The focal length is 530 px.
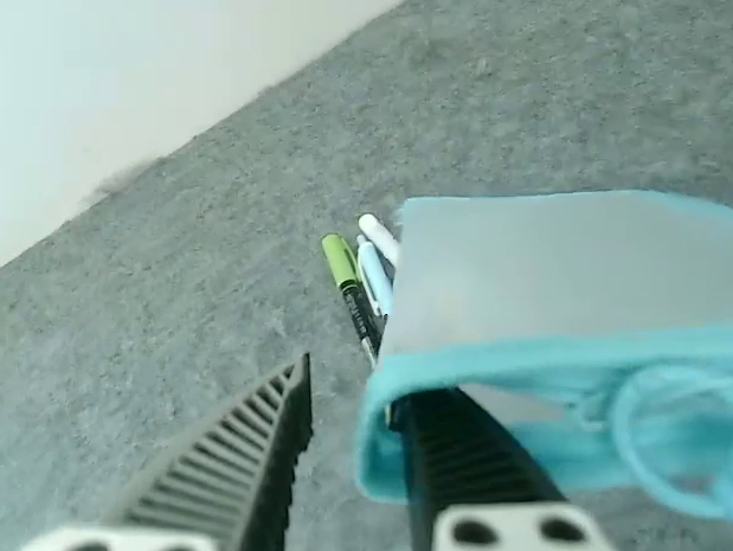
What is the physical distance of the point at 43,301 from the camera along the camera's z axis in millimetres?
387

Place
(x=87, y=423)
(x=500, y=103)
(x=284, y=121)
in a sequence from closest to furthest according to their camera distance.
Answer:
(x=87, y=423)
(x=500, y=103)
(x=284, y=121)

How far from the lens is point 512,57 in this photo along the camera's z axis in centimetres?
39.1

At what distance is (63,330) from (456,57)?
0.344 m

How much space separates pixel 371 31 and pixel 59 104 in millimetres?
253

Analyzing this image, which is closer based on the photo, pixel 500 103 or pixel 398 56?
pixel 500 103

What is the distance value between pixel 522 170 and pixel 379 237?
98 millimetres

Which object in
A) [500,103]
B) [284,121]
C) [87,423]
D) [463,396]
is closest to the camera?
[463,396]

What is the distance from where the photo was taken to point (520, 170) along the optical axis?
0.329m

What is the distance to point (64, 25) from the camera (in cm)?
35.7

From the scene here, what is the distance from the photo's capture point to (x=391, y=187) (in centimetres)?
35.2

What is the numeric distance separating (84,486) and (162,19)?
0.315 metres

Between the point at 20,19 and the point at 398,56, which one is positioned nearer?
the point at 20,19

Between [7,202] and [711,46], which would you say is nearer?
[711,46]

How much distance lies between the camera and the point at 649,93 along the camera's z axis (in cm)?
33.4

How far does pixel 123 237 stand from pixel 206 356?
0.145m

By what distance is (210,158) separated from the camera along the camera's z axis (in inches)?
16.87

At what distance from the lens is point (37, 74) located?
1.198 feet

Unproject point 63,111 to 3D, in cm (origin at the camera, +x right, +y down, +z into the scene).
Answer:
(-22.0, -11.8, 38.8)

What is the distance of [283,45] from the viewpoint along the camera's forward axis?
0.448 meters

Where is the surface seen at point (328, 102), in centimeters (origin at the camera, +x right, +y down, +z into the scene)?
(-3.0, -13.7, 42.4)

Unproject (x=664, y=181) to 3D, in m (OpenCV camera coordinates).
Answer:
(0.163, -0.051, 0.295)

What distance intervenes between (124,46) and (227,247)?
16.6 centimetres
